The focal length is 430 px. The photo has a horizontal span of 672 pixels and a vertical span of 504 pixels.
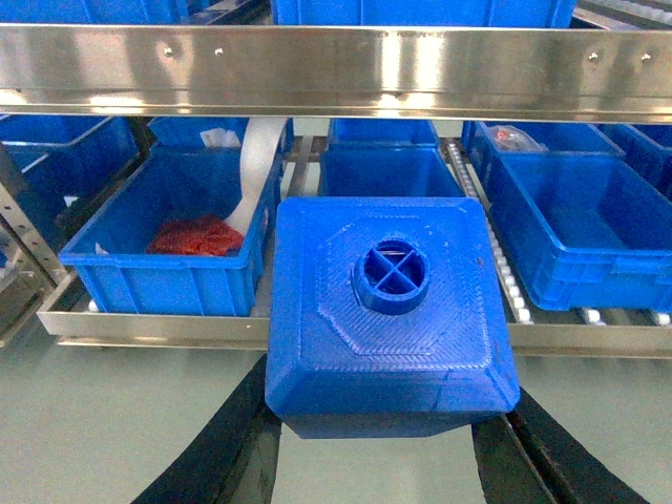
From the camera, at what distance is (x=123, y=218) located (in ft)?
3.15

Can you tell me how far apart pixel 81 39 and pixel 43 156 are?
2.711 ft

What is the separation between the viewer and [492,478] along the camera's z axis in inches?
3.01

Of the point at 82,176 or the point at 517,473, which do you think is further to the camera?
the point at 82,176

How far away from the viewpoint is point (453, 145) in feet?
5.13

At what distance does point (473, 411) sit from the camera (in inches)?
2.87

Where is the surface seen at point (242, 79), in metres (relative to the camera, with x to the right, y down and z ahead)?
(-0.118, -0.209, 0.490)

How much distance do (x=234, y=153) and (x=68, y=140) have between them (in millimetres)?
693

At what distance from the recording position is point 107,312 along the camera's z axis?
0.88 m

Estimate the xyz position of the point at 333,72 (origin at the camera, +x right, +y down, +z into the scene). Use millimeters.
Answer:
(-12, -212, 480)

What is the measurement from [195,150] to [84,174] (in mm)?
357

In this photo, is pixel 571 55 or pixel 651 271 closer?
pixel 571 55

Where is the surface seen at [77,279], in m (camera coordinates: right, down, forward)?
(-0.601, 0.045, 0.953)

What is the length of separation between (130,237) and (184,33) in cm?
64.5

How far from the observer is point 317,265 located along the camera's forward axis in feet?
0.25

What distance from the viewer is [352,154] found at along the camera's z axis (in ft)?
3.77

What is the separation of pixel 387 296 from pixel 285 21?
479 millimetres

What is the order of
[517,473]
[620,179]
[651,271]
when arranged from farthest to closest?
1. [620,179]
2. [651,271]
3. [517,473]

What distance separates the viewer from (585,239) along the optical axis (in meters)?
1.11

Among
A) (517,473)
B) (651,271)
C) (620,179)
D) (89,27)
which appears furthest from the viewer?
(620,179)

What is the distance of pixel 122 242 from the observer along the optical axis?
3.118 ft

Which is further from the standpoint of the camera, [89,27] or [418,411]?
[89,27]

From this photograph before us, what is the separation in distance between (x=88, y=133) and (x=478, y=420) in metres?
1.42
